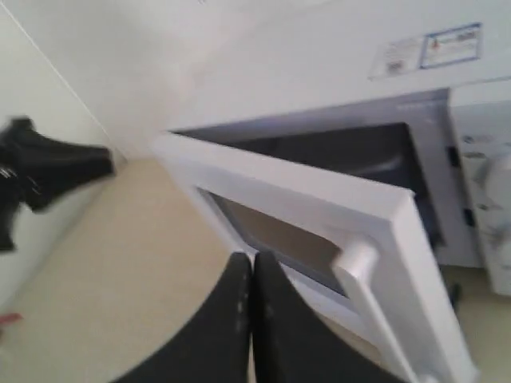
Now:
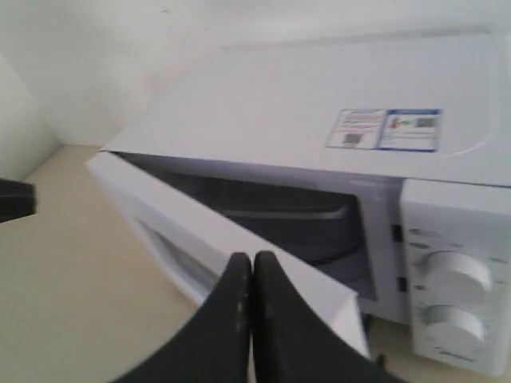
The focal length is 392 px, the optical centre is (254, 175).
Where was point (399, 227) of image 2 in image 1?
[454, 149]
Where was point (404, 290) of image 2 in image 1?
[471, 224]
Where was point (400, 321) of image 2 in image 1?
[474, 265]
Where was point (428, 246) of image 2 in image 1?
[483, 155]
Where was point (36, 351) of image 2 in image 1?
[122, 334]
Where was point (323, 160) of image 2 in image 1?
[365, 93]
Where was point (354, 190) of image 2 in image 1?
[403, 117]
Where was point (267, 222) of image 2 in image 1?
hidden
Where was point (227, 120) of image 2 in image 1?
[269, 84]
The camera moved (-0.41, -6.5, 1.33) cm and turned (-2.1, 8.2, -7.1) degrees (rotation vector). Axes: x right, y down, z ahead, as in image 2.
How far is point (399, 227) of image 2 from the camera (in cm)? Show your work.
Same point in image 1: (454, 149)
Lens distortion: small
Corrected for the turn = (454, 149) rotated by (2.1, -8.2, 7.1) degrees = (391, 157)
Disparity in y = 157 − 227 = -70 px
Pixels from centre = 157 − 175 = -18 px
Depth = (focal length × move down − pixels from centre × move ahead) ÷ disparity = (392 × (-6.5) − (-18) × 1.33) ÷ (-70) = (-2548 − (-23.94)) ÷ (-70) = -2524.06 ÷ (-70) = 36.1 cm
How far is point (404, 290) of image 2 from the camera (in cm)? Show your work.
Same point in image 1: (471, 224)
Lens distortion: small
Corrected for the turn = (471, 224) rotated by (2.1, -8.2, 7.1) degrees = (396, 228)
Disparity in y = 228 − 290 = -62 px
Pixels from centre = 228 − 175 = 53 px
Depth = (focal length × move down − pixels from centre × move ahead) ÷ disparity = (392 × (-6.5) − 53 × 1.33) ÷ (-62) = (-2548 − 70.49) ÷ (-62) = -2618.49 ÷ (-62) = 42.2 cm
